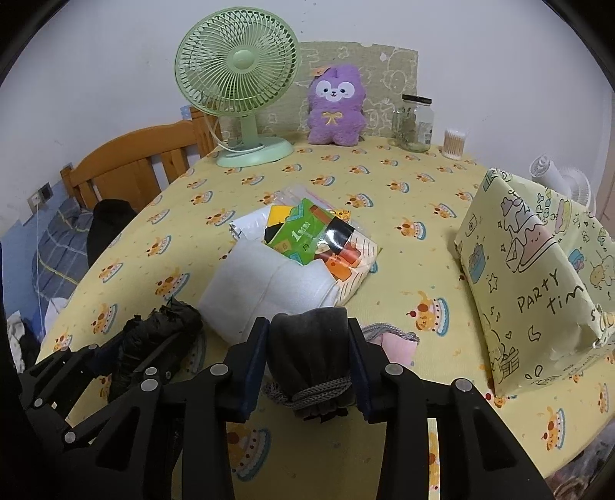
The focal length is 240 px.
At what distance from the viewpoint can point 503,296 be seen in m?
0.119

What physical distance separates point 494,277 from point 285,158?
0.427m

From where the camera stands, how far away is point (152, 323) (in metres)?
0.134

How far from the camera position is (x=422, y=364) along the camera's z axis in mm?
138

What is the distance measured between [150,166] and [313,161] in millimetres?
641

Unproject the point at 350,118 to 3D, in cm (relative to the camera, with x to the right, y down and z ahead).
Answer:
(10.2, -33.2, 45.8)

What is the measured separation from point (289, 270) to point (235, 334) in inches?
2.18

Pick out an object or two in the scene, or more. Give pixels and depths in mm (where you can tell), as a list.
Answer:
- dark grey rolled cloth (311, 353): 102 mm
- folded white cloth (265, 289): 149 mm
- purple plush toy (336, 105): 444 mm
- yellow wrapped box (530, 277)

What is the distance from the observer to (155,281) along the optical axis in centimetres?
21.2

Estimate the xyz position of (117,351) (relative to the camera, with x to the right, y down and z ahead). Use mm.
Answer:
(-124, 57, 111)

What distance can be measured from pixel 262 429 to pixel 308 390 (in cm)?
5.5

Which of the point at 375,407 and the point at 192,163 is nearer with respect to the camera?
the point at 375,407

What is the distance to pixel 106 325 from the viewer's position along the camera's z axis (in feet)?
0.552

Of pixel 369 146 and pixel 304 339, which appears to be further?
pixel 369 146

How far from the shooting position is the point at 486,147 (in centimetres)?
51.2

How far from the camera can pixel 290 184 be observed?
1.141 feet

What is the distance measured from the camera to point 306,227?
17.1 centimetres

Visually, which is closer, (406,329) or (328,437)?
(328,437)
